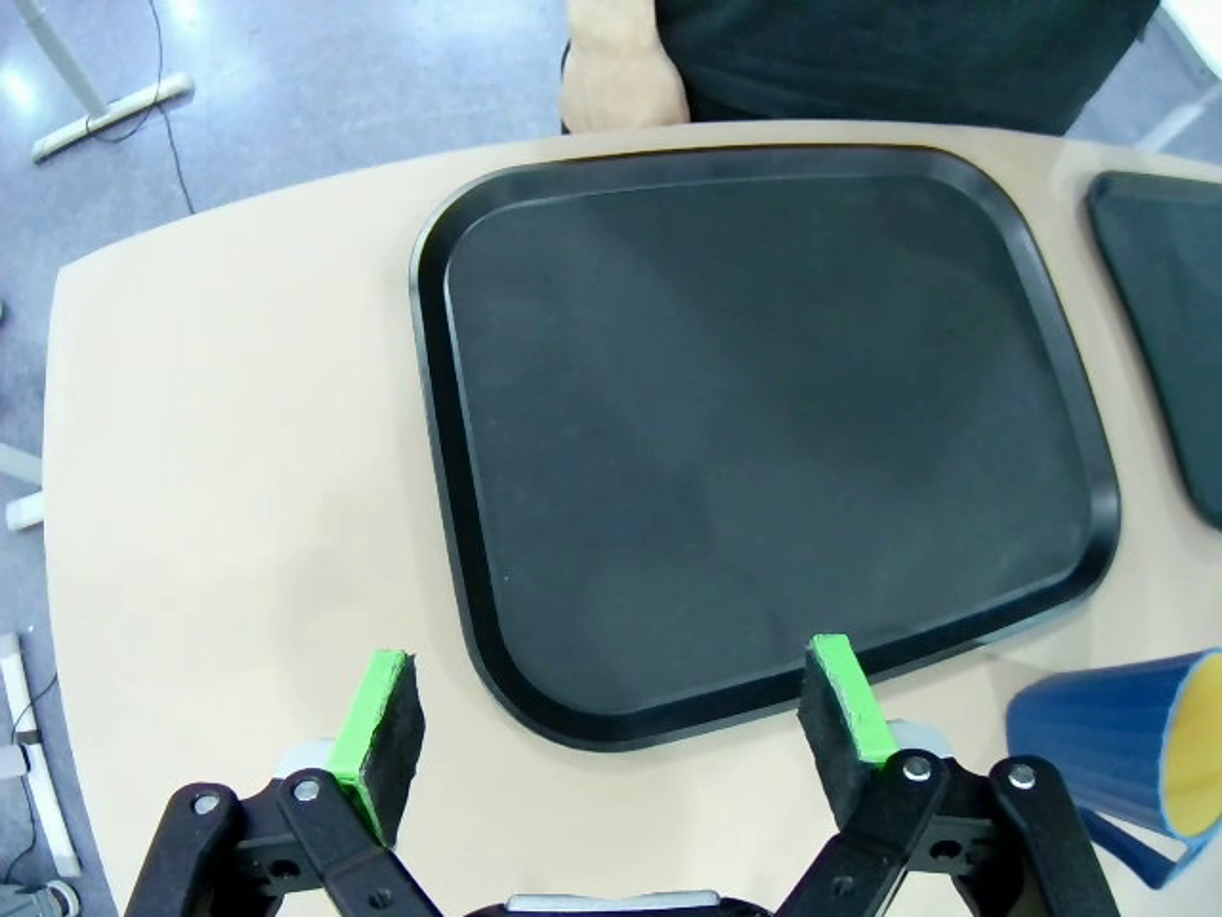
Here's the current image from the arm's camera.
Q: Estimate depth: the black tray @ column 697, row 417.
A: 30 centimeters.
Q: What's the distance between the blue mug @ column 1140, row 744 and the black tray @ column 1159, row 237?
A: 39 centimeters.
